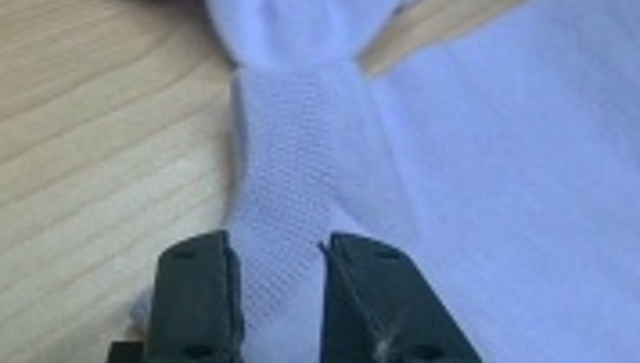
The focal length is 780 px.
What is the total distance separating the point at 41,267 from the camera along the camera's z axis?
0.435ft

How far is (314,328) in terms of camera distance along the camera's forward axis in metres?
0.124

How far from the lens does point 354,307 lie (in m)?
0.086

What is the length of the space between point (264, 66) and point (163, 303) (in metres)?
0.098

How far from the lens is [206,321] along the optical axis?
0.080m

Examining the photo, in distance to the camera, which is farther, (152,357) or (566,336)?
(566,336)

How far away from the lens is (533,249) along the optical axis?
162 millimetres

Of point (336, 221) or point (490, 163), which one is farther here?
point (490, 163)

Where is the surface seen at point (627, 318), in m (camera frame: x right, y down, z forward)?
(0.059, 0.027, 0.159)

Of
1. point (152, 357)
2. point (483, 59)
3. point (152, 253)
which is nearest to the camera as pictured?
point (152, 357)

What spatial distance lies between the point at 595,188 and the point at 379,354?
114 mm

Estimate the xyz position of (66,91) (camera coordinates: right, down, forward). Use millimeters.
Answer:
(-53, -19, 159)

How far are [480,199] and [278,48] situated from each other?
5.4cm

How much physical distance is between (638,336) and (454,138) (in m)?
0.053

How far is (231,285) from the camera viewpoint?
0.091 metres

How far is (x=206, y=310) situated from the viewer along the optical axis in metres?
0.082

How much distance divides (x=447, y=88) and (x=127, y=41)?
7.1 centimetres

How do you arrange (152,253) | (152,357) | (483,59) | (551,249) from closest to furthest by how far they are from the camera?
(152,357) < (152,253) < (551,249) < (483,59)

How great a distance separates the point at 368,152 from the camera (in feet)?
0.519

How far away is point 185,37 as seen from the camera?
7.00 inches

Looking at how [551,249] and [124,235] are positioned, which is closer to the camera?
[124,235]

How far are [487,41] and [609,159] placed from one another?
0.130ft

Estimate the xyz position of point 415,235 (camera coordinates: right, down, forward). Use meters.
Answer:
(0.018, 0.011, 0.155)
